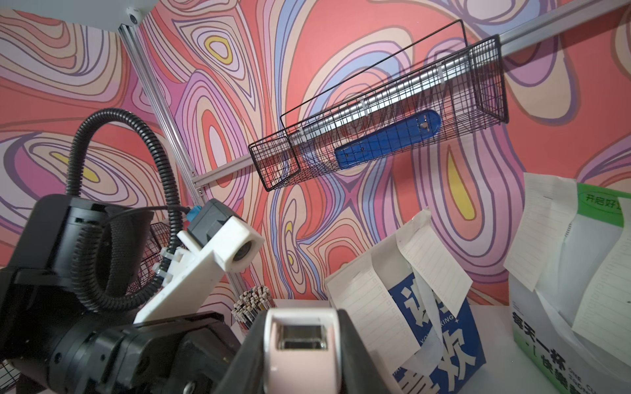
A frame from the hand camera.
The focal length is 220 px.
I'd like to know the distance between the green-white bag at (546, 327) and the pink-and-white stapler at (300, 358). Measure in centimeters. A rough figure will do.
Answer:
40
How far off is the pink-and-white stapler at (300, 358) from whoever took this picture, in centimeters? A rough figure will do.
Answer:
8
Between the green-white bag at (546, 327) and the spot at pixel (106, 229), what's closest to the camera?
Answer:
spot at pixel (106, 229)
what depth is the spot at pixel (266, 17) at
Measure in centimeters. A rough figure will do.
Answer:
52
Please tell me the depth of the spot at pixel (535, 83) as seen from the camera. Measure in centimeters. A rough figure will do.
Answer:
36
